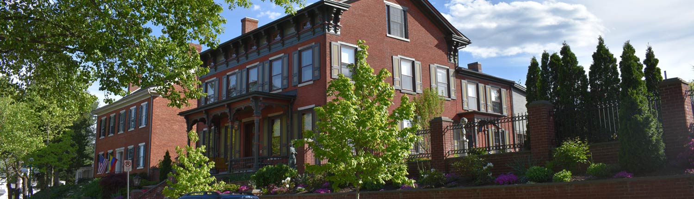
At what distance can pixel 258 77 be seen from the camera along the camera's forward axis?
2894 centimetres

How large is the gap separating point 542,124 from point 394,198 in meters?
4.49

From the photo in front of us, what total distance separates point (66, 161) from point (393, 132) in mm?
39780

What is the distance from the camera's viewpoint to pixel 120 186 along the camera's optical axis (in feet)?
107

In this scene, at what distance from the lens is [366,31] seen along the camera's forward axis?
1058 inches

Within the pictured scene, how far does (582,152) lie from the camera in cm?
1359

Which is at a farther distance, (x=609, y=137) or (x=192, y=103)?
(x=192, y=103)

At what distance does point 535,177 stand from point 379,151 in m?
3.74

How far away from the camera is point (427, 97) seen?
24906 millimetres

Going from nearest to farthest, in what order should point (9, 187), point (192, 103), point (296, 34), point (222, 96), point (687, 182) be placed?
point (687, 182), point (296, 34), point (222, 96), point (192, 103), point (9, 187)

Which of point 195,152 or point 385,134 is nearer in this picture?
point 385,134

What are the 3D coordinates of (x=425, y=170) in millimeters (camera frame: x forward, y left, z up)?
(17156, -2331, -2111)

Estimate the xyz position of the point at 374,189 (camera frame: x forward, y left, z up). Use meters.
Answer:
(16.98, -0.82, -2.63)

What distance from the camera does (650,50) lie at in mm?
16609

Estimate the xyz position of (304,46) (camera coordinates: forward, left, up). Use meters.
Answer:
(26.20, 1.92, 2.38)

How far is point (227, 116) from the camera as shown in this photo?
30.4 m

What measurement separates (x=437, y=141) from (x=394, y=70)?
407 inches

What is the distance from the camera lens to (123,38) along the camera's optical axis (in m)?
15.8

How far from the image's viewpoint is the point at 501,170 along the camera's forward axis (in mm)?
15422

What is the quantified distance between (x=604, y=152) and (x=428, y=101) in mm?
11495

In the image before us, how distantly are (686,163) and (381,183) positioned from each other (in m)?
6.95

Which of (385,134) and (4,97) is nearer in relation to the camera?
(385,134)

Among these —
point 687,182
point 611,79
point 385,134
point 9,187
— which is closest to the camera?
point 687,182
